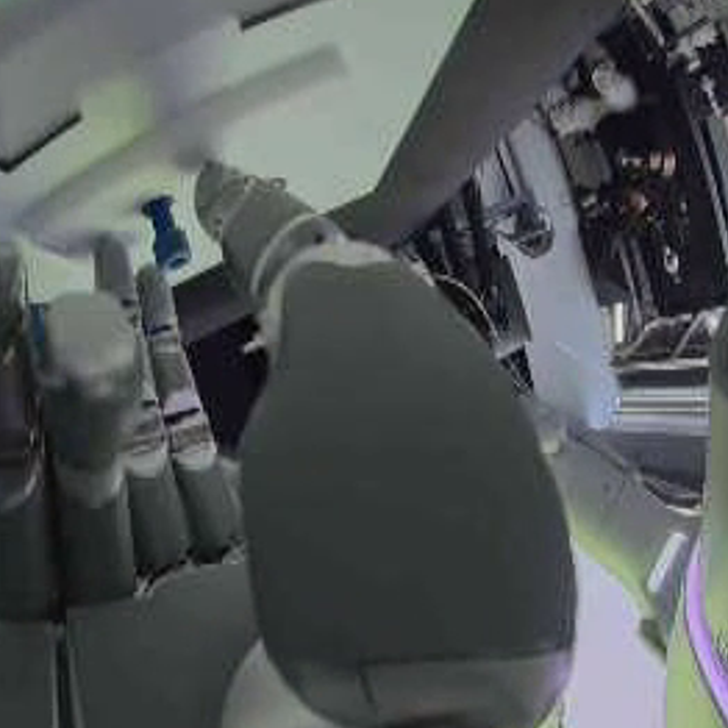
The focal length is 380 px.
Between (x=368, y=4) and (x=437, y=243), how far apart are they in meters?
0.544

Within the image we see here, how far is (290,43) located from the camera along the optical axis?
85 millimetres

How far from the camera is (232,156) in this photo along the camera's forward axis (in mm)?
117

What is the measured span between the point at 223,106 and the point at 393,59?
2.55 inches

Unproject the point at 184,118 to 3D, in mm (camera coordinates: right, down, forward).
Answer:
(-47, -56, 87)

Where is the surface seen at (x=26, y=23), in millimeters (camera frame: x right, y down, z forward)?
(-42, -38, 27)

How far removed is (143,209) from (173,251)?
21 mm

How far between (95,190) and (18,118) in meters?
0.059

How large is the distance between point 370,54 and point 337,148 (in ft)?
0.195

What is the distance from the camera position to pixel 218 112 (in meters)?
0.092

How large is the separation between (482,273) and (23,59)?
0.642 meters

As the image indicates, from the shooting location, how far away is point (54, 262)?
4.27 inches

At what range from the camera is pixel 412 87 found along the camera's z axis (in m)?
0.146

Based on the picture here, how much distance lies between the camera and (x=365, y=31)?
98 mm

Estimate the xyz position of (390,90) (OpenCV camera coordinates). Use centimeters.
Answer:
(1.5, -8.9, 14.0)

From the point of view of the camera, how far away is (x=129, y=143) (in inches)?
3.20

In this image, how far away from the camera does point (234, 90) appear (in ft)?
0.291

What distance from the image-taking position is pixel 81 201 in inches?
3.55
